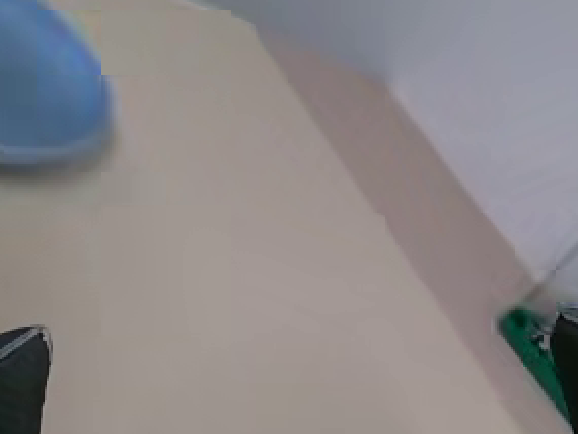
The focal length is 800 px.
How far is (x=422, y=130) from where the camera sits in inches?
32.86

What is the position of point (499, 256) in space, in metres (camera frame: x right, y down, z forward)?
(0.188, 0.037, 0.737)

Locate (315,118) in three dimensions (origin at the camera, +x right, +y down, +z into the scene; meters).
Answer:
(0.022, -0.086, 0.725)

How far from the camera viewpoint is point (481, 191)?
2.563ft

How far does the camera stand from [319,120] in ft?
2.388

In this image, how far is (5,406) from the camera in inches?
3.20

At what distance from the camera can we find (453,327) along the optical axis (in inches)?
22.68

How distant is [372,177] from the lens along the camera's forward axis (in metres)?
0.700

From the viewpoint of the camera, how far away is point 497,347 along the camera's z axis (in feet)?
1.952

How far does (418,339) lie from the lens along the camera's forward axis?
0.531m

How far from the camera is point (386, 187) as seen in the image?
2.306 feet
